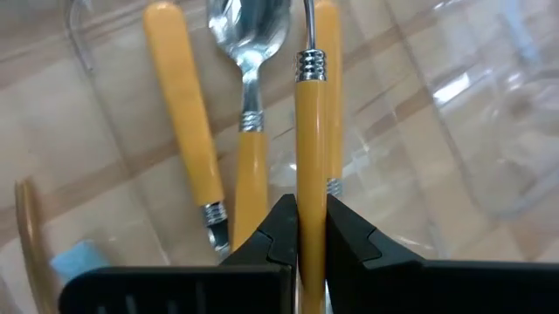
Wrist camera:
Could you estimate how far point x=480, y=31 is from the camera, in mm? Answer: 190 millimeters.
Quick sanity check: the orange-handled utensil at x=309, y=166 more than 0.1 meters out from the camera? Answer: Nope.
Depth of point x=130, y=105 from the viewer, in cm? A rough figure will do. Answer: 13 centimeters.
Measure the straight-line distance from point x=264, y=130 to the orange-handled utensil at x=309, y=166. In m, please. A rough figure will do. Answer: 0.06 meters.
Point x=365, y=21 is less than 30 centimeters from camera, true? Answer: Yep.
